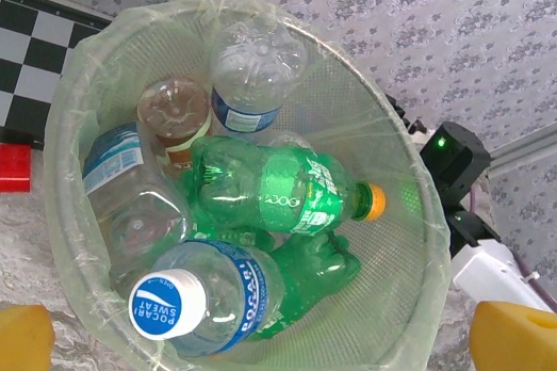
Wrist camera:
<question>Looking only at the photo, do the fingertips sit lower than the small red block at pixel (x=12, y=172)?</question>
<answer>Yes.</answer>
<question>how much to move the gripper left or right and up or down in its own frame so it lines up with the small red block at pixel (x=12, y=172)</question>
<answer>Move 259 millimeters left and 118 millimeters down.</answer>
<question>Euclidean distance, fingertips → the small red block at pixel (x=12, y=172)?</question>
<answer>429 millimeters, roughly.</answer>
